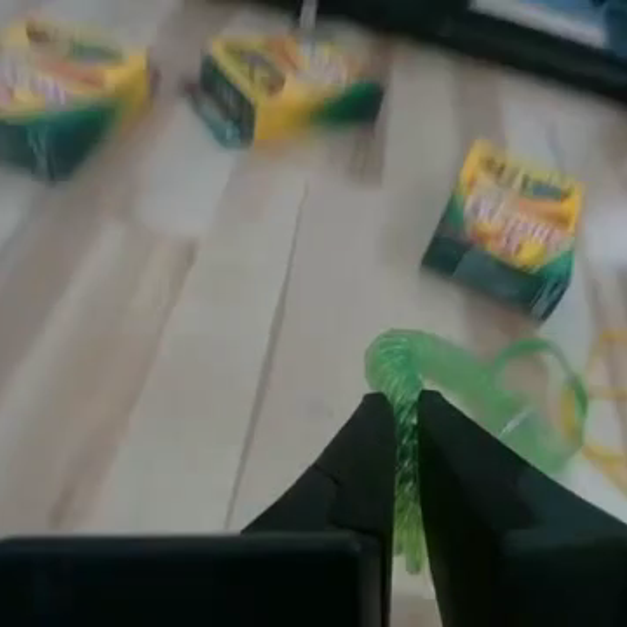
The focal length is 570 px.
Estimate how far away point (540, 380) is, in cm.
27.5
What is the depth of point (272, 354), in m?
0.248
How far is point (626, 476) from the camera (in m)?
0.251
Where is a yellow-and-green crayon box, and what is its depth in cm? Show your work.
Position in the image: (504, 237)
Endpoints: (448, 202), (571, 256)
Apparent size = sqrt((571 - 448)^2 + (256 - 202)^2) = 134 px
Real size ≈ 7.1 cm
Depth = focal length * real size / apparent size = 570 * 7.1 / 134 = 30.2 cm
